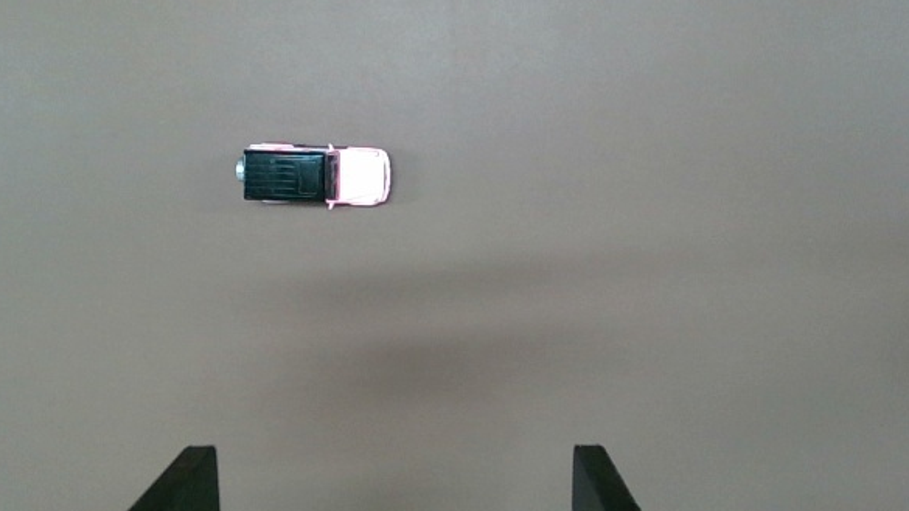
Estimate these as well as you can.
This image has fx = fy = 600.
Prompt: How much must you move, and which ways, to put your fingers on the jeep located at 316,176?
Response: 9 cm left; 8 cm up; 35 cm forward

